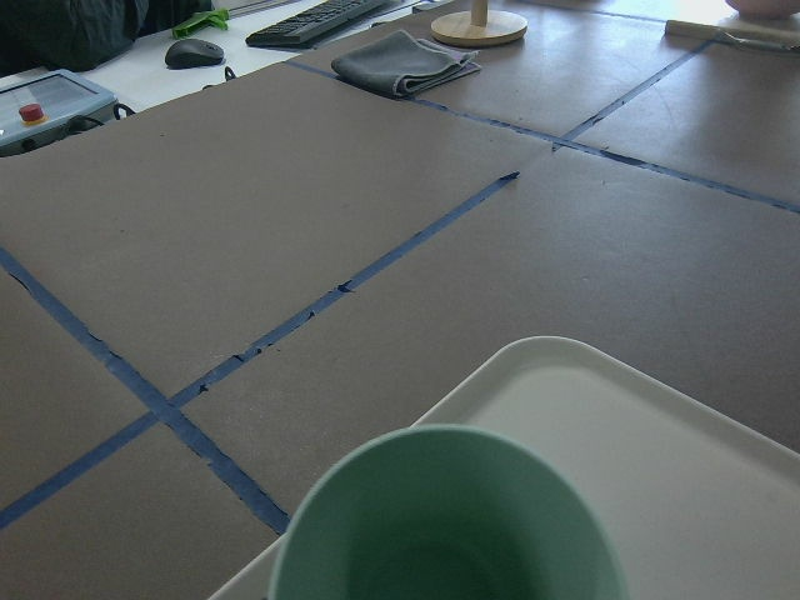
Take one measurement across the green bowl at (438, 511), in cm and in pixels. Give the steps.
Physical span ≈ 8.5 cm
Opposite edges: (296, 512), (590, 512)
Apparent span = 590 - 296 = 294 px
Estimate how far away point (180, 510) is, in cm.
25.1
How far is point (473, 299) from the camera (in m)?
0.35
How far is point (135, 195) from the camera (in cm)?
47.6
